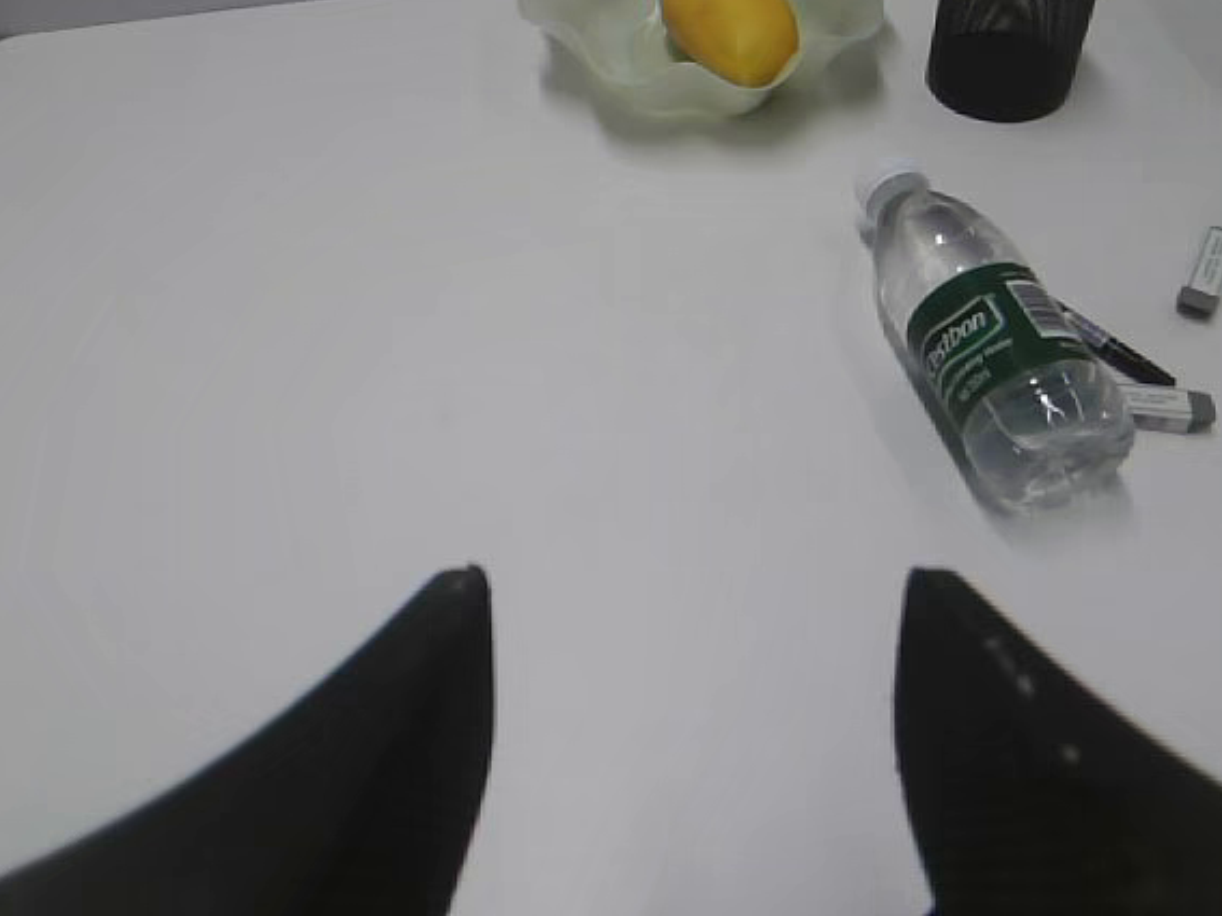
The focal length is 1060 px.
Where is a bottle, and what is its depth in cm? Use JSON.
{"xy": [1039, 414], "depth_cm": 38.1}
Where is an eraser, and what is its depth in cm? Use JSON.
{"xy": [1207, 285], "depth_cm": 47.4}
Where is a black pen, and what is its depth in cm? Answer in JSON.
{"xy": [1154, 376], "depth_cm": 44.8}
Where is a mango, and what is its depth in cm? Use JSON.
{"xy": [727, 16], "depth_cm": 56.1}
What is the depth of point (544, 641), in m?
0.380
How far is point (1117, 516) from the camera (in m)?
0.410
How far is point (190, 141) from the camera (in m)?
0.577
